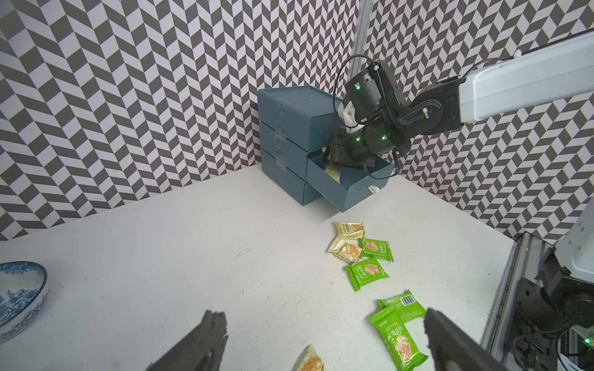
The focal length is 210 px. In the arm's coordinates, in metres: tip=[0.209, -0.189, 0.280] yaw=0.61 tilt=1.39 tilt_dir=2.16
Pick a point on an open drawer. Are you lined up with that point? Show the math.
Open drawer: at (350, 189)
Spot straight below the gripper: below the picture
Offset right in the picture ≈ 0.103 m
Offset up in the picture ≈ 0.316 m
Picture right, in the arm's axes = (cos(yaw), sin(yaw)) = (cos(0.61), sin(0.61)) = (0.820, 0.573)
Picture up, in the arm's axes = (-sin(yaw), cos(yaw)) = (-0.573, 0.820)
Move = offset right · picture right + offset up · picture up = 0.103 · (0.820, 0.573) + 0.316 · (-0.573, 0.820) = (-0.097, 0.318) m
New position = tip + move = (0.209, -0.189) + (-0.097, 0.318) = (0.112, 0.129) m
Length of the move = √((-0.097)² + 0.318²) = 0.332 m
Lined up (within 0.02 m)? 0.332 ≥ 0.02, so no
